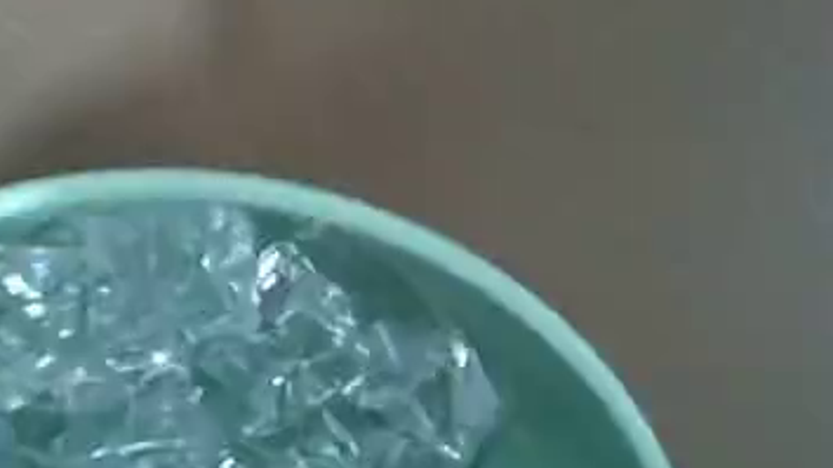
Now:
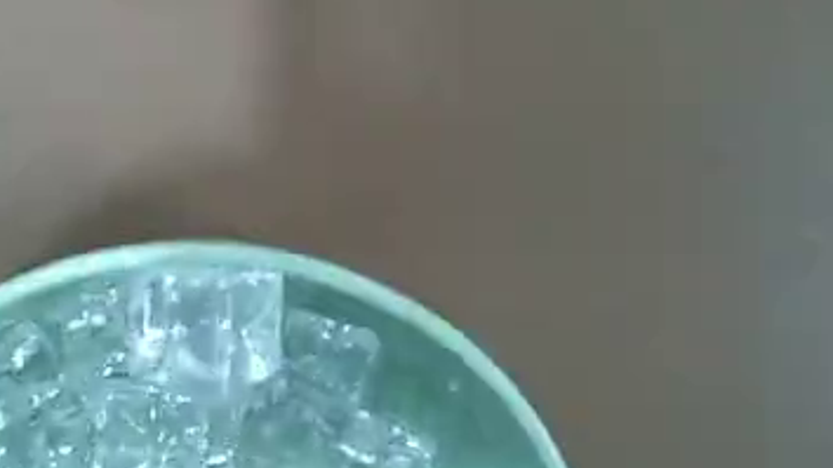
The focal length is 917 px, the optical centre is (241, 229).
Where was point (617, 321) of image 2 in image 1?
[696, 272]
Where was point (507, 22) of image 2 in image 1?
out of view
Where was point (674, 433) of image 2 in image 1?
[758, 409]
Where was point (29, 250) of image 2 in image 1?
out of view
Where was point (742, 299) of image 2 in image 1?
out of view
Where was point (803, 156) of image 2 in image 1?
out of view
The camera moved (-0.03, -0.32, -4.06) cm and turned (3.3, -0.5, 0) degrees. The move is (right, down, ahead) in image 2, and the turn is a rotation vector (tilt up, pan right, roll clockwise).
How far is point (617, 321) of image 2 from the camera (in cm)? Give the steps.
In image 1: (696, 272)
Lens distortion: small
Without the rotation = (696, 272) rotated by (-3.3, 0.5, 0) degrees = (708, 325)
Parallax in x = 708 - 617 = 91 px
Pixels from centre = 708 - 241 = 467 px
Depth = (focal length * move right - pixels from centre * move ahead) / parallax = (917 * (-0.03) - 467 * (-4.06)) / 91 = (-27.51 - (-1896.02)) / 91 = 1868.51 / 91 = 20.5 cm
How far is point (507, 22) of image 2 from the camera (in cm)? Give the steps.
In image 1: out of view, so can't triangulate
Depth ~ 18.9 cm
